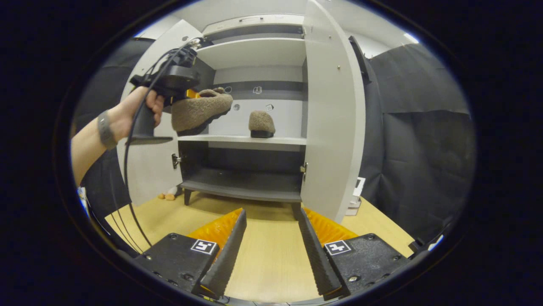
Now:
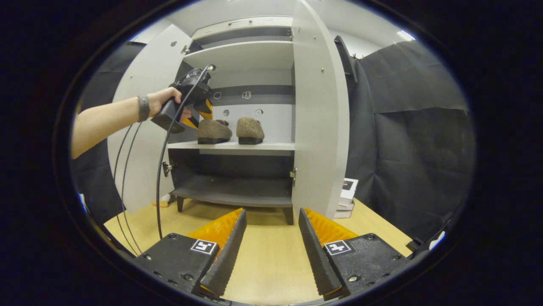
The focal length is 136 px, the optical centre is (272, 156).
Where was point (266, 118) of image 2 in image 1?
[276, 113]
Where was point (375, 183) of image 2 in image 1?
[381, 182]
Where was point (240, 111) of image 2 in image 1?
[250, 105]
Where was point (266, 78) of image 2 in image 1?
[277, 74]
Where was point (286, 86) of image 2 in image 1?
[297, 83]
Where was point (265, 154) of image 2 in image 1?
[275, 148]
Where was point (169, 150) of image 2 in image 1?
[178, 142]
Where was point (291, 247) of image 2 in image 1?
[298, 243]
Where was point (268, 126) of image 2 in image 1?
[279, 120]
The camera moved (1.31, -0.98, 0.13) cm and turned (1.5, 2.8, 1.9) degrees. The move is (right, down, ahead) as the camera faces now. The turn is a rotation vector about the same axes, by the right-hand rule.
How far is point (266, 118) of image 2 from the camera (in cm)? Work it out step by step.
Same point in image 1: (276, 113)
Lens distortion: too large to triangulate
Depth by eye ≈ 63.1 cm
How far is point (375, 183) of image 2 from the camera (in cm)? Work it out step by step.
Same point in image 1: (381, 182)
Lens distortion: too large to triangulate
Depth by eye ≈ 85.7 cm
